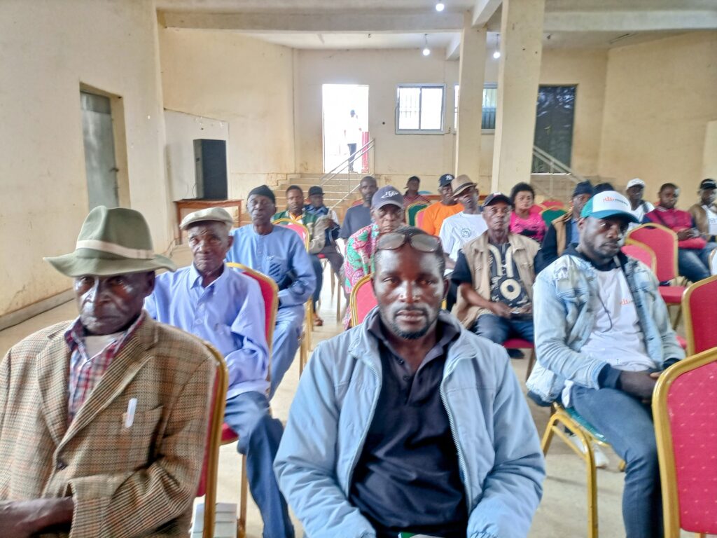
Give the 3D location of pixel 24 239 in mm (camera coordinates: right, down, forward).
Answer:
(-3102, -277, 4543)

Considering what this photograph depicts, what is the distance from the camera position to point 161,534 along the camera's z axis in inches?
46.0

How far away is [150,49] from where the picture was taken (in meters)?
7.77

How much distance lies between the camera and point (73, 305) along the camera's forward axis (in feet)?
16.9

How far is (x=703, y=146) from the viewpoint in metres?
10.0

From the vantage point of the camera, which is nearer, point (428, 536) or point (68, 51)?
point (428, 536)

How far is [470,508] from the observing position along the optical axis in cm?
117

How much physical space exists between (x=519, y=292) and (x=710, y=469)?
159 centimetres

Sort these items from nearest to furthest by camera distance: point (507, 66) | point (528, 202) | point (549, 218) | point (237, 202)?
point (528, 202), point (549, 218), point (507, 66), point (237, 202)

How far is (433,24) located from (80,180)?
21.6 ft

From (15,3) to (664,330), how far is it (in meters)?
5.52

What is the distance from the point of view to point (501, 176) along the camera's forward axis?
6262mm

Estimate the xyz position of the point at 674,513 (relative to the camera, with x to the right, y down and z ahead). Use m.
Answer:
(0.82, 0.63, 1.26)

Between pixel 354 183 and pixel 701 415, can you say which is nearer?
pixel 701 415

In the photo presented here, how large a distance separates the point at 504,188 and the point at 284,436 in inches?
222

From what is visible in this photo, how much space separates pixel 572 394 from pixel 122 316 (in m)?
1.60

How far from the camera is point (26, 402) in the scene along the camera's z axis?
1.16 metres

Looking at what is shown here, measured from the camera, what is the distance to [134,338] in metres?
1.21

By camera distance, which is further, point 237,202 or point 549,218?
point 237,202

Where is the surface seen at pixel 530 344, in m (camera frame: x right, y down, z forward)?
(0.95, 0.42, 2.71)

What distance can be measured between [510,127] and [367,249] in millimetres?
3905

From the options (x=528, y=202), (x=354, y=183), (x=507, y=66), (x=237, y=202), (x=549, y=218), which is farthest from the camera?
(x=354, y=183)

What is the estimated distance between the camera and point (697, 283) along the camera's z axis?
2.02m
